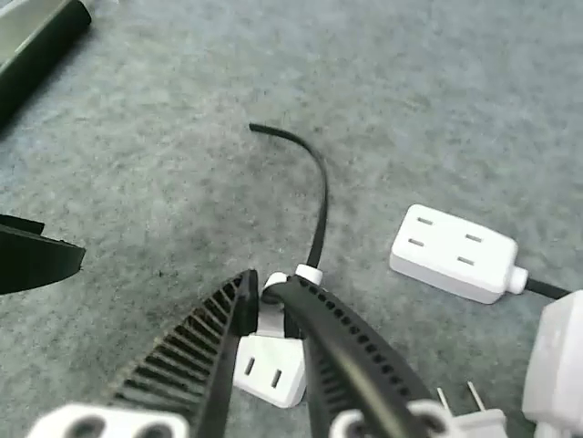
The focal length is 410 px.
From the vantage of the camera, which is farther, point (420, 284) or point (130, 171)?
point (130, 171)

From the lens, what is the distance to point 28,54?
0.965ft

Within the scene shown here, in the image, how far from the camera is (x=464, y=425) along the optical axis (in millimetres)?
149

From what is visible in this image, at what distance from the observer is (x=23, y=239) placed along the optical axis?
0.465ft

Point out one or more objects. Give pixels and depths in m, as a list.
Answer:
- socket block (270, 370): 0.170 m
- white plug (271, 322): 0.125 m

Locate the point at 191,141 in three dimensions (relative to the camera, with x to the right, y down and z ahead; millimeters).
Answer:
(-68, -49, 259)

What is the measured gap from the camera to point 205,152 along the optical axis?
253mm

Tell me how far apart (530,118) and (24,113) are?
1.096 feet

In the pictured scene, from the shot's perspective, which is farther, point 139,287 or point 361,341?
point 139,287

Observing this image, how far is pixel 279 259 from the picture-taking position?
20.8 cm

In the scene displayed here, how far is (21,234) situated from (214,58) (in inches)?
8.03

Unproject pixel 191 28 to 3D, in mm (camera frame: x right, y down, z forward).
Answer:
(-85, -150, 324)

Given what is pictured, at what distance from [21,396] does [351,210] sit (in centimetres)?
18.0

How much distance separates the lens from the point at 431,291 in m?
0.191

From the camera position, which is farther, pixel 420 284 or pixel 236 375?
pixel 420 284

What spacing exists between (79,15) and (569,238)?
373 mm

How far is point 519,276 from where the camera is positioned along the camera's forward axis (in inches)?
6.95

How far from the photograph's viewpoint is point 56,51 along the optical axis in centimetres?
31.5
